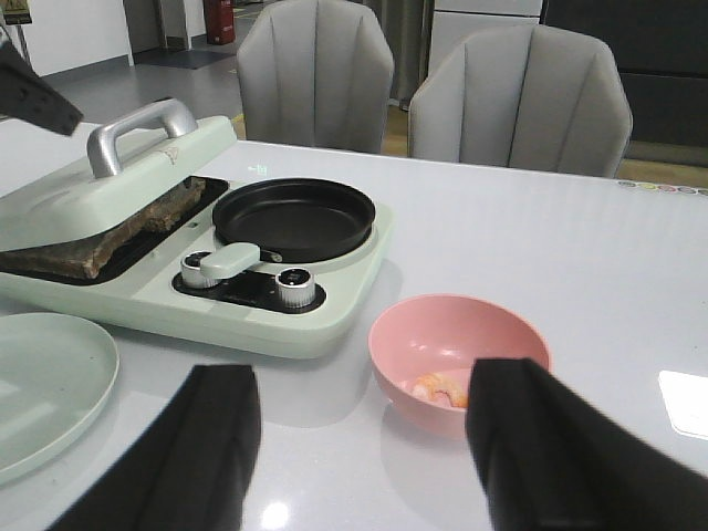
Of the two, the surface at column 251, row 72 and the surface at column 545, row 111, the farther is the surface at column 251, row 72.
Behind the surface at column 309, row 392, at a greater camera distance, sits the surface at column 555, row 162, by 808 millimetres.
The surface at column 580, row 48 appears at a camera distance of 1193 millimetres.
The distance of the surface at column 309, row 392 from the surface at column 423, row 305 is about 116 millimetres.
The range from the camera to the surface at column 51, row 431 is 385 millimetres.
